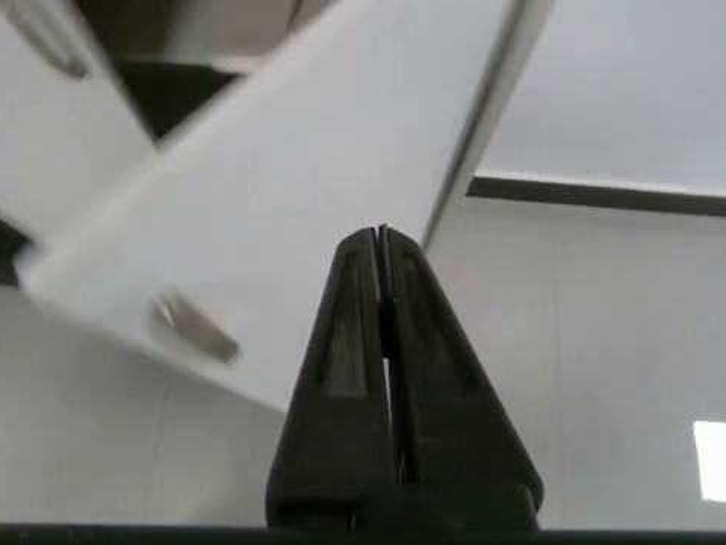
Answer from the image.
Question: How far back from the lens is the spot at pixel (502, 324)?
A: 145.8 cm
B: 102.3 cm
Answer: B: 102.3 cm

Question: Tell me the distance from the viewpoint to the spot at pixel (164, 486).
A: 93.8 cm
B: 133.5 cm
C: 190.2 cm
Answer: A: 93.8 cm

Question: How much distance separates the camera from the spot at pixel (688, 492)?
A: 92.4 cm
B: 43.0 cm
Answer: A: 92.4 cm

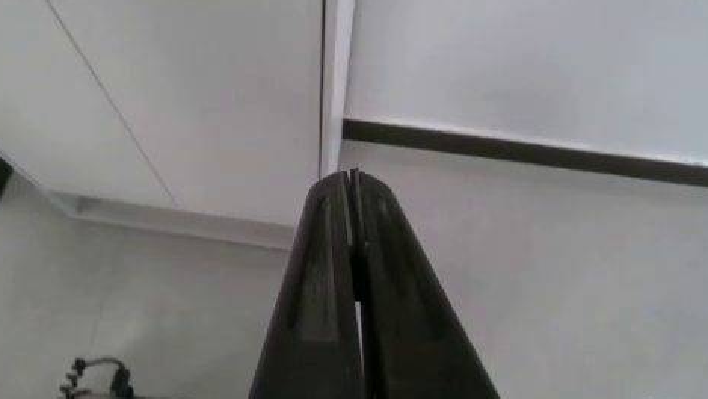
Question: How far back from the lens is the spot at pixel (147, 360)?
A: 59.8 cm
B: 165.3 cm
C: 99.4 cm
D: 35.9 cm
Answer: C: 99.4 cm

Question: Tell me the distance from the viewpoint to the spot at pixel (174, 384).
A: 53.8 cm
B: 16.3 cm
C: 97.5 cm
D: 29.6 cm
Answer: C: 97.5 cm

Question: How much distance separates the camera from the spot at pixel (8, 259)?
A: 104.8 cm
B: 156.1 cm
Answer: A: 104.8 cm

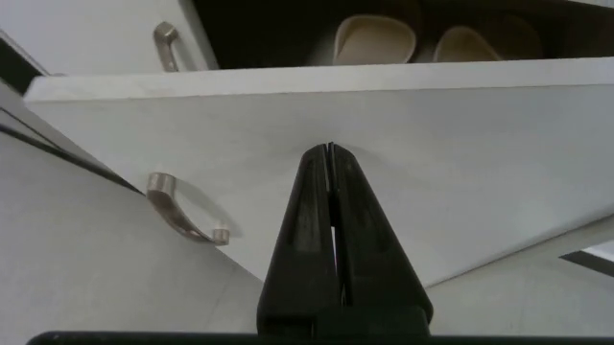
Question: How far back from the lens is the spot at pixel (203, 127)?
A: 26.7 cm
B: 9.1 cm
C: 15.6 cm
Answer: C: 15.6 cm

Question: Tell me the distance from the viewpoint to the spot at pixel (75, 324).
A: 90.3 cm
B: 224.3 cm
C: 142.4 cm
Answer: A: 90.3 cm

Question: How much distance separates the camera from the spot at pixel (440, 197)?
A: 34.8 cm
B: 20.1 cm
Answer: B: 20.1 cm

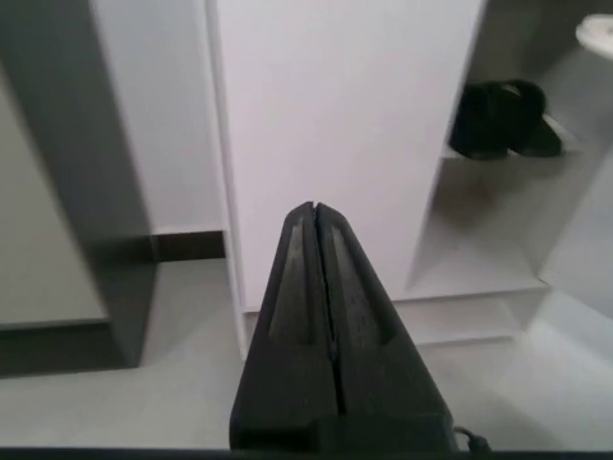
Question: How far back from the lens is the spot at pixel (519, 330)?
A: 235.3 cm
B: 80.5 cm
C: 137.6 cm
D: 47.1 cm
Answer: B: 80.5 cm

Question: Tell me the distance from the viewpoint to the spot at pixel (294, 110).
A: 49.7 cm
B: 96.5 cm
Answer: A: 49.7 cm

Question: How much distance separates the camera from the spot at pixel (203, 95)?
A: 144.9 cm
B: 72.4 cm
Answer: B: 72.4 cm

